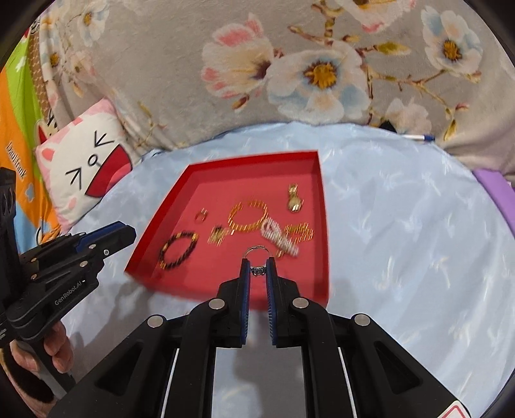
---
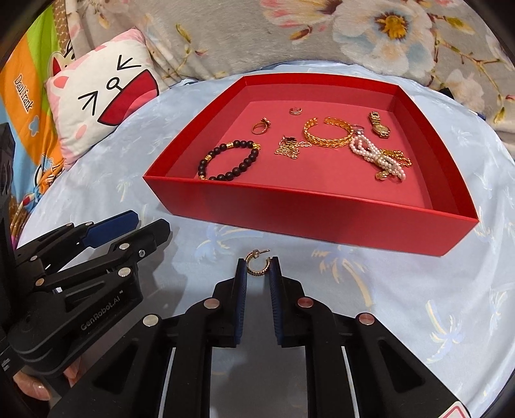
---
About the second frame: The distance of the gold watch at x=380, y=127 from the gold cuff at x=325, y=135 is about 7 centimetres.
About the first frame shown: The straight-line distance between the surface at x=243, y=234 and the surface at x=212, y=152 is 26 centimetres.
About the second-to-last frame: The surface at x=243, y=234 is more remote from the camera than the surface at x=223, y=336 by 22 centimetres.
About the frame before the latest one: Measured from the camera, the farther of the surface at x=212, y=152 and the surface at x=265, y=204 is the surface at x=212, y=152.
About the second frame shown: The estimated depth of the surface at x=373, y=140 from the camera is 19 centimetres.
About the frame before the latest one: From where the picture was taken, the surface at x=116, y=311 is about 22 centimetres away.
